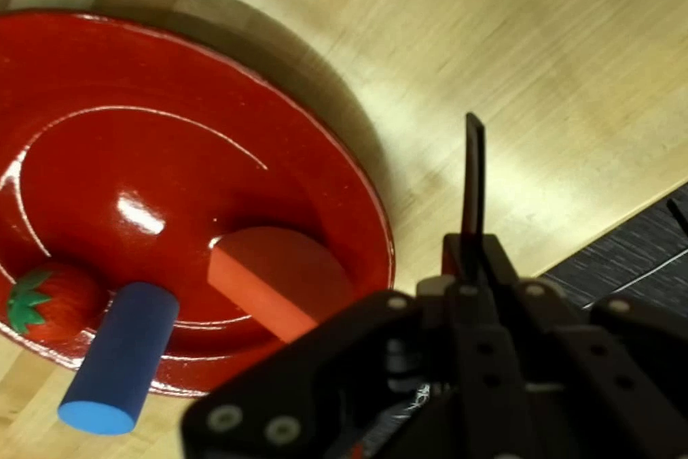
**Question:** With the gripper opened to 0.7 inches, will the blue cylinder fit between the fingers? Reply YES or NO.
**Answer:** NO

**Question:** Using depth, how far is the red plate at pixel (147,154) from the blue cylinder at pixel (125,351)?
**Answer:** As the crow flies, the red plate to the blue cylinder is 4 inches.

